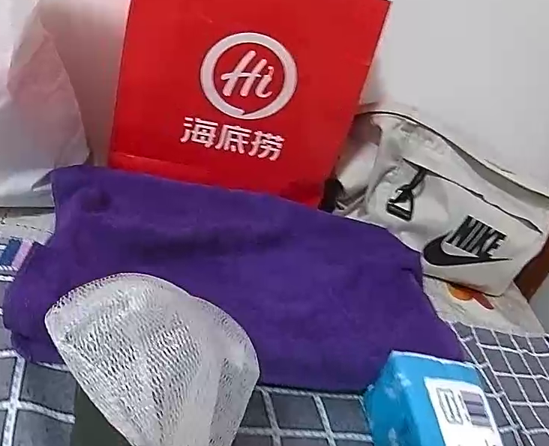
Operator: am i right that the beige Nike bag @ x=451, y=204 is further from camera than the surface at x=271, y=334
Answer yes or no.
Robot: yes
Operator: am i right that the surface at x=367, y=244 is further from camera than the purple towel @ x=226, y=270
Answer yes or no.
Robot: yes
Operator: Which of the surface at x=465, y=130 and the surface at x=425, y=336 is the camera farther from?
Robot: surface at x=465, y=130
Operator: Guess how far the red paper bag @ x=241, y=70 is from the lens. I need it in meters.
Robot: 0.411
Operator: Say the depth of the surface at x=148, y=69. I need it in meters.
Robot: 0.395
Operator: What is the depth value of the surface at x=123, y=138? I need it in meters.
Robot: 0.430
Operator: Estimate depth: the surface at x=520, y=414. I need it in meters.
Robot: 0.412
